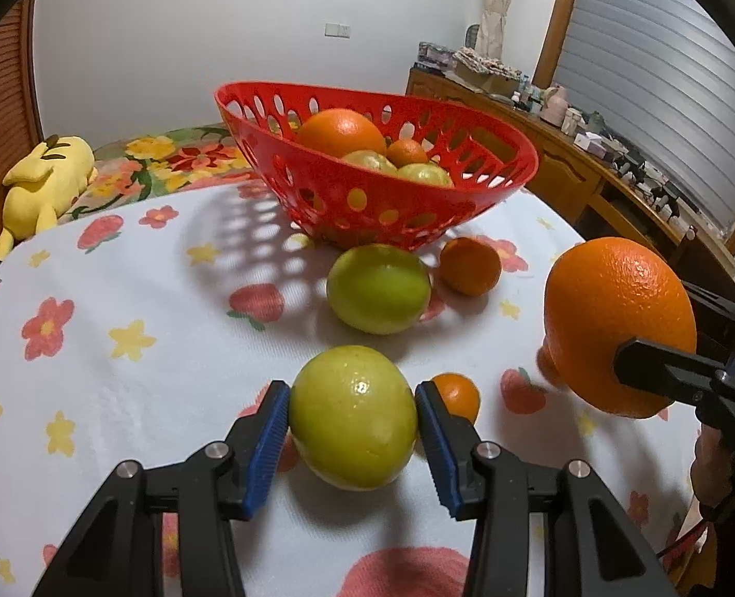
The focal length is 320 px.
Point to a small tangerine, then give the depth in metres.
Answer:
(408,152), 0.267 metres

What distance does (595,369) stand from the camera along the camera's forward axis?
0.340ft

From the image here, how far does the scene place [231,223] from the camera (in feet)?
0.765

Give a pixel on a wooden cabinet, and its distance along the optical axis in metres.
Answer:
(590, 170), 1.026 metres

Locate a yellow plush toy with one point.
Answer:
(45, 183)

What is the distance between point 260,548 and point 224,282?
156 mm

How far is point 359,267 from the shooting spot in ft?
0.523

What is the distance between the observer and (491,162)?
0.249 meters

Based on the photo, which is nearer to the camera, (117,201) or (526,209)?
(526,209)

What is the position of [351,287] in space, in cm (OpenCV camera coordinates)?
(-0.8, -0.6, 15.9)

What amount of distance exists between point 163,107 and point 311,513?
2103 millimetres

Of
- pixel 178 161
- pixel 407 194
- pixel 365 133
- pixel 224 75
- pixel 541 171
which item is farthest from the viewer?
pixel 224 75

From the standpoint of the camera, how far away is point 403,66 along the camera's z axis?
5.946 ft

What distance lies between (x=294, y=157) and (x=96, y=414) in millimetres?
168

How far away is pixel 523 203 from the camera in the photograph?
379 millimetres

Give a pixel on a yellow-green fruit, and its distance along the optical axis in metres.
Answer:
[354,417], 0.097 metres

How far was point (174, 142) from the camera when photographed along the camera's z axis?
2.950 ft

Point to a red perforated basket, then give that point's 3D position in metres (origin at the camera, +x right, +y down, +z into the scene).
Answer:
[461,118], at (0.097, -0.182, 0.276)

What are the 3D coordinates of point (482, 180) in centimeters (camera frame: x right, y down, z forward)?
(9.9, -10.1, 24.8)

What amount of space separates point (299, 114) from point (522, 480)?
0.322m

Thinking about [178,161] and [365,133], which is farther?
[178,161]

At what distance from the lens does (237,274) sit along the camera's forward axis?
0.648 ft
